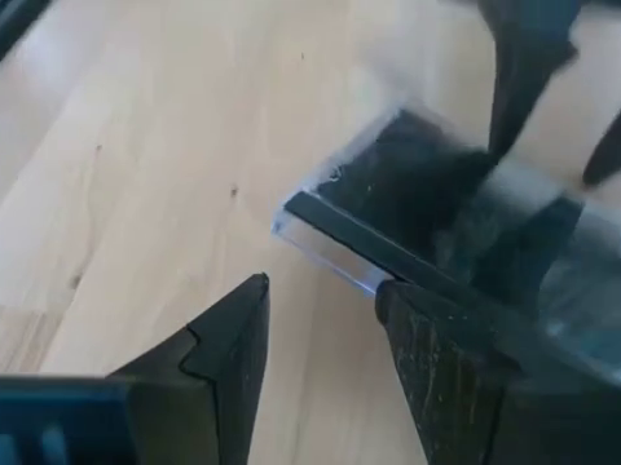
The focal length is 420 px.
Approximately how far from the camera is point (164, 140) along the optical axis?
200 mm

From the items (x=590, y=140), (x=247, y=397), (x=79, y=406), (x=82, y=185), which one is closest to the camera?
(x=79, y=406)

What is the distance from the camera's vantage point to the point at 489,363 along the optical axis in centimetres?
6.6

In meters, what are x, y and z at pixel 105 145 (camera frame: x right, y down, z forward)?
(-0.097, -0.041, 0.193)

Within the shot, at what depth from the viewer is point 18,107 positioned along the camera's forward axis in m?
0.196

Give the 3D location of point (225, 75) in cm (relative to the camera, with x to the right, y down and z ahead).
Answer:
(-4.7, -8.7, 23.0)

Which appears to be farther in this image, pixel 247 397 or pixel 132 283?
pixel 132 283

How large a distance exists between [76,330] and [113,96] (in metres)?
0.124

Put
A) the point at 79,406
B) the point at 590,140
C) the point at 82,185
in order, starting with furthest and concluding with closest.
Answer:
the point at 590,140
the point at 82,185
the point at 79,406

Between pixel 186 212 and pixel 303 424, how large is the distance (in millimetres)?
98

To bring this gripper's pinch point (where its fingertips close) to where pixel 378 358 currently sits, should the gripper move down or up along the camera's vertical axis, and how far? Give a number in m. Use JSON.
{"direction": "down", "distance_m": 0.029}

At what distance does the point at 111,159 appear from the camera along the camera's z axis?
0.189 m

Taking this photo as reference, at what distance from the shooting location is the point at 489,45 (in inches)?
11.19

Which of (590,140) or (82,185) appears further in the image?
(590,140)

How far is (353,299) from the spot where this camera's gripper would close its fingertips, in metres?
0.060

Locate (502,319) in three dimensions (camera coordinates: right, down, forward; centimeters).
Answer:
(7.9, 3.6, 17.6)

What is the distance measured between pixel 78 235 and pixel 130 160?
43mm

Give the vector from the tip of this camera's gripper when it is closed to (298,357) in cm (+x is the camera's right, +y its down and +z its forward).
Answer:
(-1.0, 2.7, 4.1)

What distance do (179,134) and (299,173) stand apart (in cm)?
6.2

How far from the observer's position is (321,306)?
0.163 meters

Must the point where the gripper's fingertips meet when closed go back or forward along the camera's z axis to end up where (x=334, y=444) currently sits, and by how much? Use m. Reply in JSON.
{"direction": "forward", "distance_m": 0.031}

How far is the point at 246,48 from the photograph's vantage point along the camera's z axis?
245 mm

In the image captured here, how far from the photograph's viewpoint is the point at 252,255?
17.2 centimetres

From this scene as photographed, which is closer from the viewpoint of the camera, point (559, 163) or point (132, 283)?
point (132, 283)

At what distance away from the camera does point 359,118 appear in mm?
229

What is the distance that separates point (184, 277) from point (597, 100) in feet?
0.867

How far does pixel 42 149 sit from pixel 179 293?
99mm
